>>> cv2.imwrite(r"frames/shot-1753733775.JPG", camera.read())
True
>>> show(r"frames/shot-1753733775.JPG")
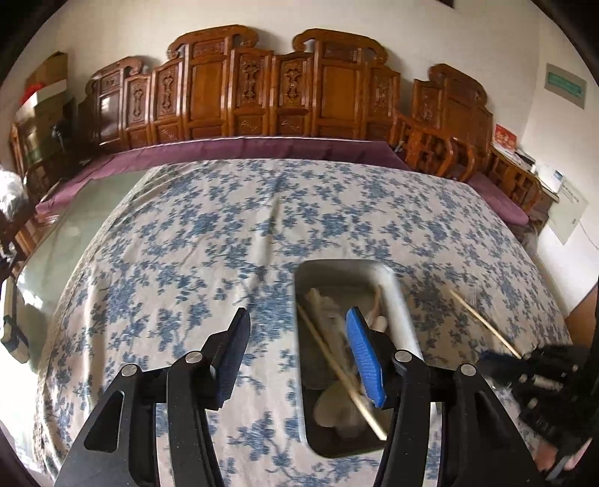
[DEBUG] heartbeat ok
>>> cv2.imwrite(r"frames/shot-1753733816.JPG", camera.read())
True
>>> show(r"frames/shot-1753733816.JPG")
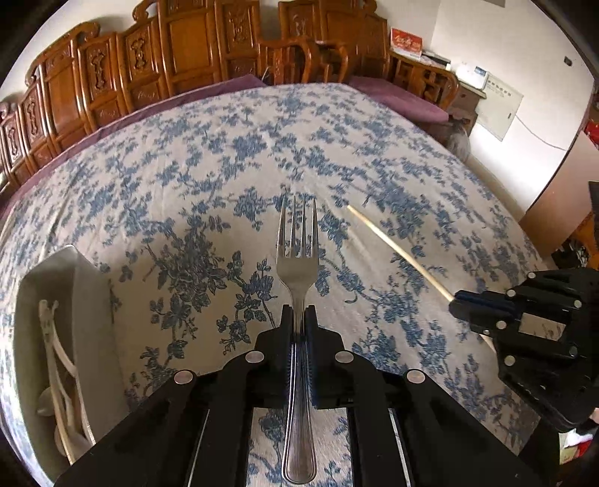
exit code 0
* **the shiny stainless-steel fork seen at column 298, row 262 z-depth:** 15 centimeters
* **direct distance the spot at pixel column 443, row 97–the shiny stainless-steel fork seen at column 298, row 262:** 130 centimeters
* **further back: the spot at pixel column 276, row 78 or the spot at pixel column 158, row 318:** The spot at pixel column 276, row 78
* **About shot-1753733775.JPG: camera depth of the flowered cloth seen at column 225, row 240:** 36 centimeters
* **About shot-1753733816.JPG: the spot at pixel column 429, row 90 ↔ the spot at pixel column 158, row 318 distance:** 145 centimeters
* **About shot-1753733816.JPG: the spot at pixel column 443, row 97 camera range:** 81 centimeters
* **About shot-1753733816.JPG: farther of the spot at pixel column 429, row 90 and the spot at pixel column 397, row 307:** The spot at pixel column 429, row 90
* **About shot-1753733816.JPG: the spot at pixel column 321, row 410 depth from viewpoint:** 13 centimeters
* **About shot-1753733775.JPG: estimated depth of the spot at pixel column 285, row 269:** 33 centimeters
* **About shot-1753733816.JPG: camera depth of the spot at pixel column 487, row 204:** 27 centimeters
